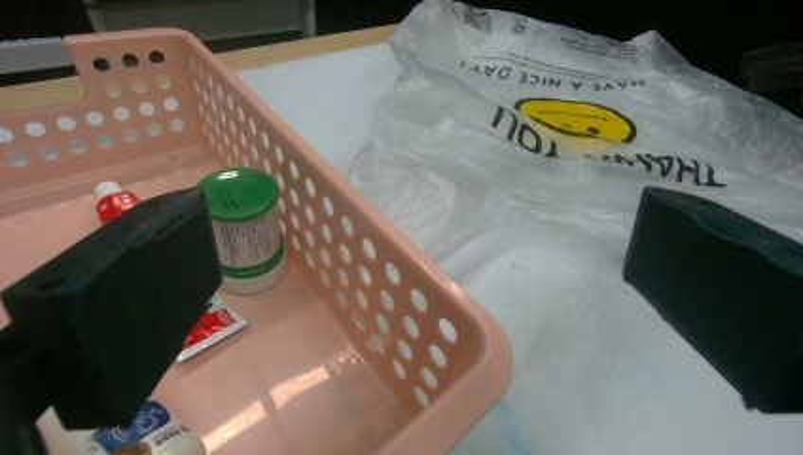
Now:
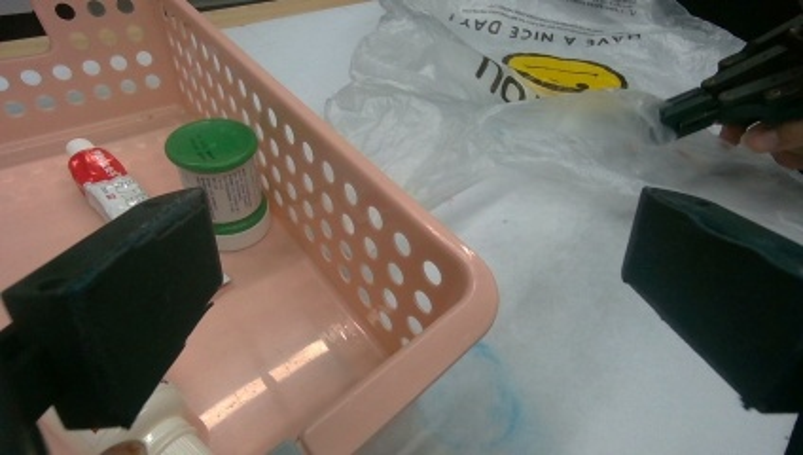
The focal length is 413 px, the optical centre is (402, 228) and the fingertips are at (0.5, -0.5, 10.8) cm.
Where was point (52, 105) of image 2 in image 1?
[82, 148]
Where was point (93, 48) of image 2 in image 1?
[124, 96]
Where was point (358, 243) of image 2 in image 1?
[375, 294]
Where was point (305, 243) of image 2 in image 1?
[321, 288]
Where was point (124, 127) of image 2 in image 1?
[148, 168]
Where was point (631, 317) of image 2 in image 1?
[639, 365]
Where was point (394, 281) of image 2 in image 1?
[409, 333]
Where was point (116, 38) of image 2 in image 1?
[146, 87]
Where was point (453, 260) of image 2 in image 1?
[469, 321]
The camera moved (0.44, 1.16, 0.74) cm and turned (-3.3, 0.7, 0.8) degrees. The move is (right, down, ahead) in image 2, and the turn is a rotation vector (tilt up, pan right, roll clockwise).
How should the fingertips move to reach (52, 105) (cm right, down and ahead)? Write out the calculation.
In image 1: (82, 148)
Lens distortion: small
With the camera's turn undone = (82, 148) rotated by (3.3, -0.7, -0.8) degrees = (68, 127)
Disparity in y = 127 - 105 = 22 px
Pixels from centre = 127 - 228 = -101 px
Depth = (focal length * move down - pixels from centre * move ahead) / disparity = (413 * 1.16 - (-101) * 0.74) / 22 = (479.08 - (-74.74)) / 22 = 553.82 / 22 = 25.2 cm
Right of the camera ~ -21.6 cm
Down from the camera ~ -7.6 cm
From the fingertips = (right, down, depth) - fingertips = (-21.6, -7.6, 25.2) - (0.5, -0.5, 10.8) = (-22.1, -7.1, 14.4) cm
Between the fingers? no
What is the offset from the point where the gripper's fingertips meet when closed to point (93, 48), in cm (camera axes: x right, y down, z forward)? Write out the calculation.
In image 1: (124, 96)
Lens distortion: small
With the camera's turn undone = (124, 96) rotated by (3.3, -0.7, -0.8) degrees = (109, 72)
Disparity in y = 72 - 48 = 24 px
Pixels from centre = 72 - 228 = -156 px
Depth = (focal length * move down - pixels from centre * move ahead) / disparity = (413 * 1.16 - (-156) * 0.74) / 24 = (479.08 - (-115.44)) / 24 = 594.52 / 24 = 24.8 cm
Right of the camera ~ -18.8 cm
Down from the camera ~ -10.9 cm
From the fingertips = (right, down, depth) - fingertips = (-18.8, -10.9, 24.8) - (0.5, -0.5, 10.8) = (-19.3, -10.4, 14.0) cm
Between the fingers? no
